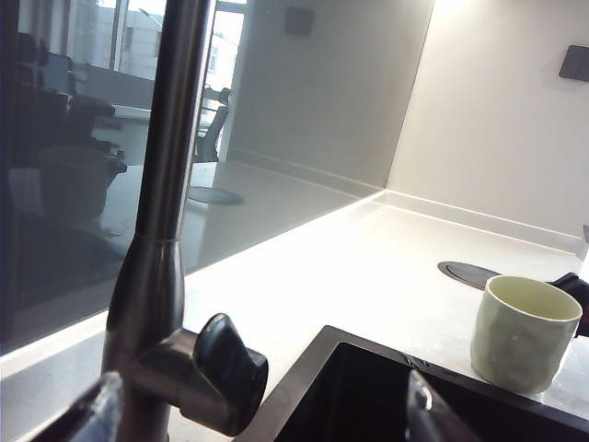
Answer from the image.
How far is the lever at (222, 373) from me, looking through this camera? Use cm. About 17.4 centimetres.
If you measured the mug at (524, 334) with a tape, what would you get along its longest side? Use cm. About 12.3 centimetres.
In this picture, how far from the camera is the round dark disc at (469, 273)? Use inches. About 31.3 inches.
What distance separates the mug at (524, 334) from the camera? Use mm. About 412 millimetres.
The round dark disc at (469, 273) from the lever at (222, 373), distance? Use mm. About 714 millimetres.
